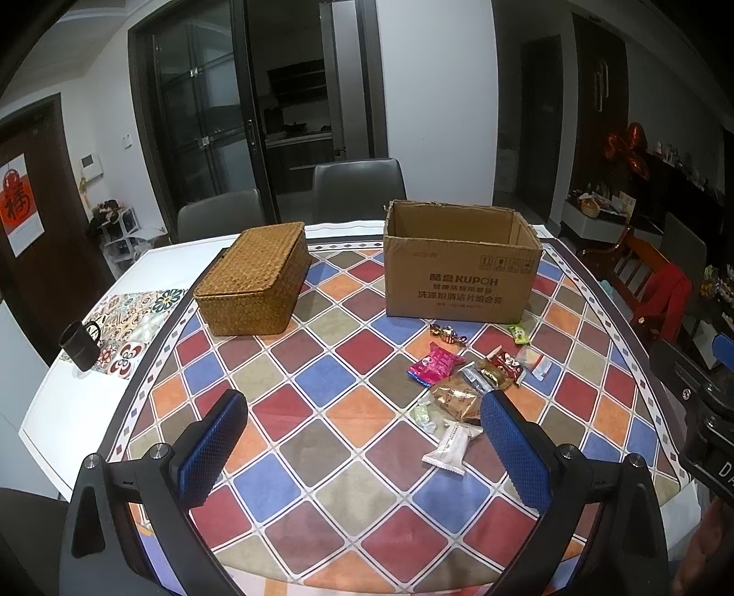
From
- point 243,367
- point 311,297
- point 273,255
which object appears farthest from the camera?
point 311,297

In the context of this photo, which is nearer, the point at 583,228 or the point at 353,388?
the point at 353,388

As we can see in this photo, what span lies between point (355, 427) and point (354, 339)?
150 mm

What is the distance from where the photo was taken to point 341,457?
0.300 meters

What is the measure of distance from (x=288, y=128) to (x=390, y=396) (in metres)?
3.828

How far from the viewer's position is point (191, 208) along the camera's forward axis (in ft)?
2.858

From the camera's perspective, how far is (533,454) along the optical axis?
0.066m

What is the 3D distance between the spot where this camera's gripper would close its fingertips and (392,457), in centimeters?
21.6

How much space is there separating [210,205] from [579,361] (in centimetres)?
115.2

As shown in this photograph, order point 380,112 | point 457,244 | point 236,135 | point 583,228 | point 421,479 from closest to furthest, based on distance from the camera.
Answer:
point 421,479 → point 457,244 → point 380,112 → point 236,135 → point 583,228

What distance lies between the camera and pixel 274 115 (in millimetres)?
2948

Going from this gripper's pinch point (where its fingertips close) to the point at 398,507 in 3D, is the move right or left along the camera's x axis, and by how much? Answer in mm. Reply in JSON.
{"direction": "right", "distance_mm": 38}

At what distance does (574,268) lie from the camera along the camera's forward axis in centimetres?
55.3

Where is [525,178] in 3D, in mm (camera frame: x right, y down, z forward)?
(1998, -1662, 2807)

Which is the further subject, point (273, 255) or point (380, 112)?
point (380, 112)

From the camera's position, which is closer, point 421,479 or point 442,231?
point 421,479

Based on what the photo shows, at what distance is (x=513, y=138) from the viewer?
8.898 feet

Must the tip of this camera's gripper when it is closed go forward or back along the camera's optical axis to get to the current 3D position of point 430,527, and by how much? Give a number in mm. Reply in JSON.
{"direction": "forward", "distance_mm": 96}

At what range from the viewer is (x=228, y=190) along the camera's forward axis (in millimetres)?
1581

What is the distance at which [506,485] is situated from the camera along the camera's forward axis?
9.72 inches

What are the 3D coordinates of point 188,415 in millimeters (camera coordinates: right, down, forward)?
(-263, 156, 345)

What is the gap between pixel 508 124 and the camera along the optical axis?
262.9 cm

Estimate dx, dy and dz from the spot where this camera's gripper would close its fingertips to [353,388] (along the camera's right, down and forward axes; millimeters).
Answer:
(-15, 69, 244)

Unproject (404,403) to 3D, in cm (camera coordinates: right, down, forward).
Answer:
(5.2, 11.8, 35.1)

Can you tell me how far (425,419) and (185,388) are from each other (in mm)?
374

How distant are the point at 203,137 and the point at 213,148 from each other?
104mm

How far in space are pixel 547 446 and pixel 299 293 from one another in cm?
52.2
